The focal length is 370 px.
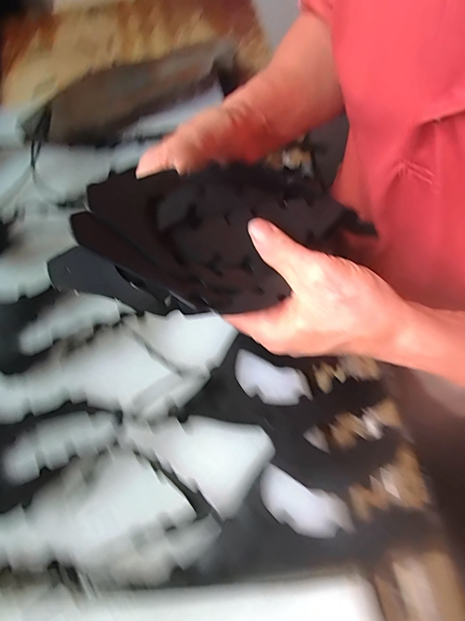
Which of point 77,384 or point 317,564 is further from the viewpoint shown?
point 77,384

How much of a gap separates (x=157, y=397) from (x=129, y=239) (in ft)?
0.61

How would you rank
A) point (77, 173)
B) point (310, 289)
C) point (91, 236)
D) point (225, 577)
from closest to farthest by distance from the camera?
point (91, 236) < point (310, 289) < point (225, 577) < point (77, 173)

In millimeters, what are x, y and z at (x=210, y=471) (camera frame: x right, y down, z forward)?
(-19, 143, 328)

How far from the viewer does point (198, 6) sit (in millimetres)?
596

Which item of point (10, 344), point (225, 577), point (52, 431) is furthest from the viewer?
point (10, 344)

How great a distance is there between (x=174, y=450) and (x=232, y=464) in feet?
0.18

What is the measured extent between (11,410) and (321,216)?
339 millimetres

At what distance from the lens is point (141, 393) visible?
35.2cm

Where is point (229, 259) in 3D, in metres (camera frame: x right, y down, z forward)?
(-0.002, -0.034, 0.249)

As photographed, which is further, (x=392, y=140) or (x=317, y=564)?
(x=317, y=564)

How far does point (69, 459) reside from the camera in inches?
13.08

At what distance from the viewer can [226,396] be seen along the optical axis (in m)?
0.35

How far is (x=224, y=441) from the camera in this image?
0.34m

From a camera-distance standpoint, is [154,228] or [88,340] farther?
[88,340]

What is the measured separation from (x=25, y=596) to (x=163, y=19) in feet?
2.50

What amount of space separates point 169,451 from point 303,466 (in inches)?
4.79

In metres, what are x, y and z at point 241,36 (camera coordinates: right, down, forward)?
(0.014, -0.420, 0.566)

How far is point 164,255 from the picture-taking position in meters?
0.23

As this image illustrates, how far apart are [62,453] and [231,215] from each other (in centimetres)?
25.9

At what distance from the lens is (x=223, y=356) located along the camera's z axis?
36.5cm

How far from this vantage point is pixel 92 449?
0.33 m

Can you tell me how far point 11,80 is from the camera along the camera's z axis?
54.1cm
